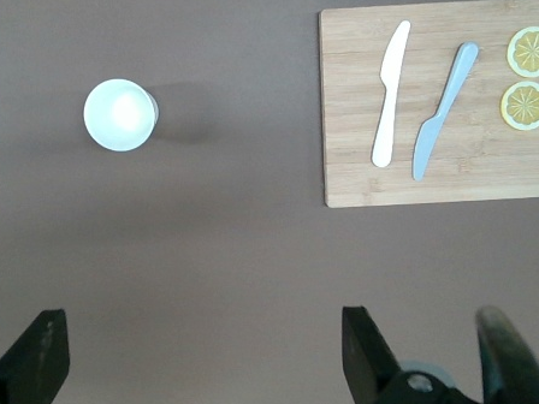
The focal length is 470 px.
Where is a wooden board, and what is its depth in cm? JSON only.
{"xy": [481, 160], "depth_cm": 56.0}
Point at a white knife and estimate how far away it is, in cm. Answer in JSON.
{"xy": [394, 55], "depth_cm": 54.5}
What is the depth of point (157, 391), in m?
0.612
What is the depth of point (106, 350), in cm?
60.8
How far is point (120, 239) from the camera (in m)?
0.592
